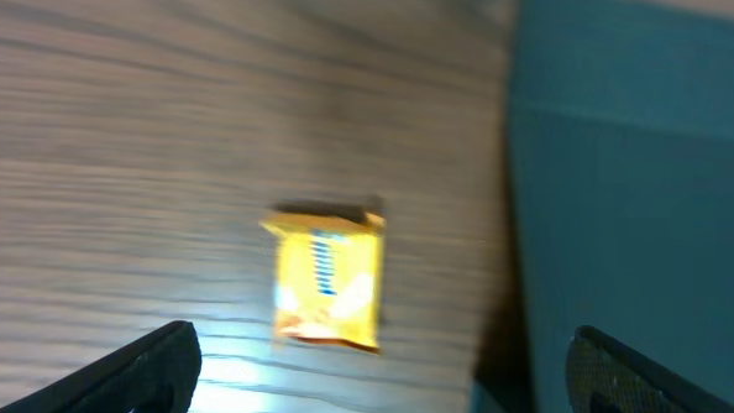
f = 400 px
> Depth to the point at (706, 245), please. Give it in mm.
252 mm.
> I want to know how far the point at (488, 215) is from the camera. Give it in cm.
23.9 cm.
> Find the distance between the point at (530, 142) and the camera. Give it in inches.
9.4 in.
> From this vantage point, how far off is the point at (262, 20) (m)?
0.222 m.
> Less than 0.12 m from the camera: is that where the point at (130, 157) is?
No.
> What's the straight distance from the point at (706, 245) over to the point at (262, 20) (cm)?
30.8 cm.
